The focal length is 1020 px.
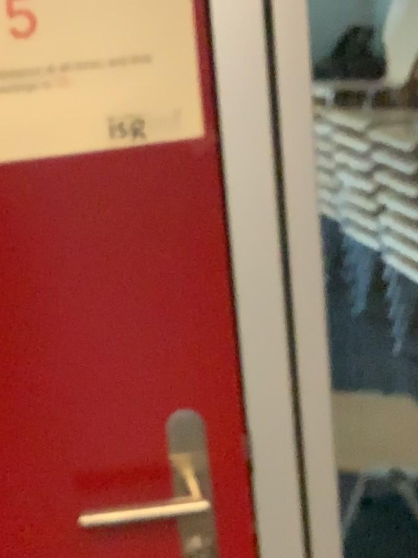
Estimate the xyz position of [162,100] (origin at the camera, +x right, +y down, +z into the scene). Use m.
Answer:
(-0.04, -0.17, 0.96)

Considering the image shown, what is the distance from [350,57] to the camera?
8.50 ft

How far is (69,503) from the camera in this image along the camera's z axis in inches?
41.5

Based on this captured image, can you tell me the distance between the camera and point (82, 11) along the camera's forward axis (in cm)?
92

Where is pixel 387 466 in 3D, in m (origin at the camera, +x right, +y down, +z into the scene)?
(0.42, 0.44, 2.43)

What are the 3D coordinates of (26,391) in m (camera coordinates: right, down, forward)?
(-0.18, 0.11, 1.01)

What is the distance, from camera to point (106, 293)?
3.28 feet

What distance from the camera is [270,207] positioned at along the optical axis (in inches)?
39.5

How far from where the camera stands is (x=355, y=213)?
3110 millimetres

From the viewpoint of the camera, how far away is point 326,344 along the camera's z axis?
279 cm

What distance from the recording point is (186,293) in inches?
40.0

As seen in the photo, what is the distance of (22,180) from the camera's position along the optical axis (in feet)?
3.13
